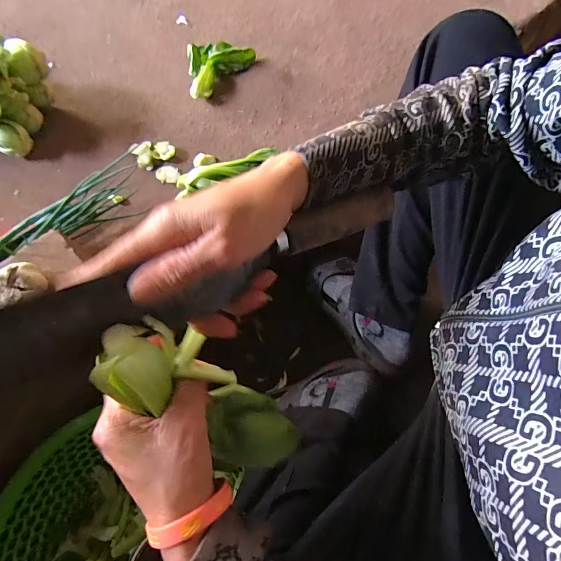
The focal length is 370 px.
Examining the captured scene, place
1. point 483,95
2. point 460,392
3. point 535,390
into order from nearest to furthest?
point 535,390 < point 460,392 < point 483,95

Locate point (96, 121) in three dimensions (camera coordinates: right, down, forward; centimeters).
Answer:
(-32.5, -28.0, 64.9)

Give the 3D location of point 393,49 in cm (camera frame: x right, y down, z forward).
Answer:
(21.0, -43.1, 68.4)

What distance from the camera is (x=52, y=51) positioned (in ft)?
2.345

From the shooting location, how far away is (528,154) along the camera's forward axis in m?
0.287

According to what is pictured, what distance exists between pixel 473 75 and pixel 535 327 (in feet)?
0.690

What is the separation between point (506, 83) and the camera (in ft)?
0.918

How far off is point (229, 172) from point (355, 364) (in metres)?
0.352

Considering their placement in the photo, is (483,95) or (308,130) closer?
(483,95)

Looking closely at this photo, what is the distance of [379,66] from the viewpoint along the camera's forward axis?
671 mm

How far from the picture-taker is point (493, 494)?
208mm

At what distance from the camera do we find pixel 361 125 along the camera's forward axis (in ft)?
0.887

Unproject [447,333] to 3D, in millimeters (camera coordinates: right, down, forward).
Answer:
(137, 44, 301)

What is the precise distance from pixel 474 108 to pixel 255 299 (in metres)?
0.229

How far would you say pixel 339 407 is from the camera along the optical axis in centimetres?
47.9

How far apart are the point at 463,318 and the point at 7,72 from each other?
0.701 m

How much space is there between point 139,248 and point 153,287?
0.024m

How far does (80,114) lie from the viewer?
2.134 ft

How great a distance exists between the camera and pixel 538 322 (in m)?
0.204

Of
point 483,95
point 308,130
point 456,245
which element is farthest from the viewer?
point 308,130

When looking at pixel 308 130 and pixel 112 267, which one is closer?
pixel 112 267

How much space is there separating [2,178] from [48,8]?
0.429 m

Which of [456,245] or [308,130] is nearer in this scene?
[456,245]
